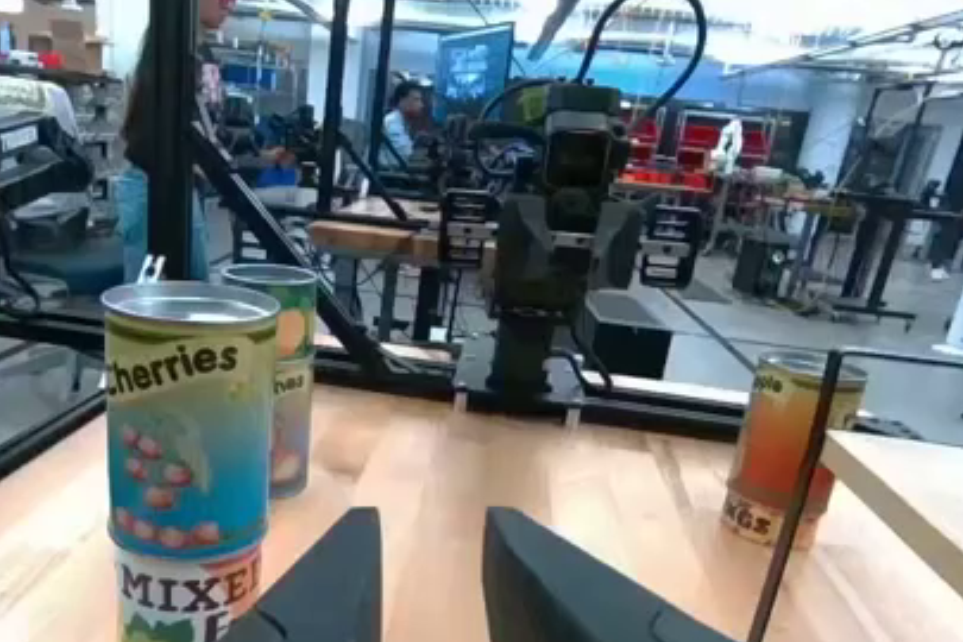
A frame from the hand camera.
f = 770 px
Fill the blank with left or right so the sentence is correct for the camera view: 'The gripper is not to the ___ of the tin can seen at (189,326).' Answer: left
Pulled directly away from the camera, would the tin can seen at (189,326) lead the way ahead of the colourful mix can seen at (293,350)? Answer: no
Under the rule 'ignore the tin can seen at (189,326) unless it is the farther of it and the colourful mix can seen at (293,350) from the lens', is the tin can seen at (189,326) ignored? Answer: yes
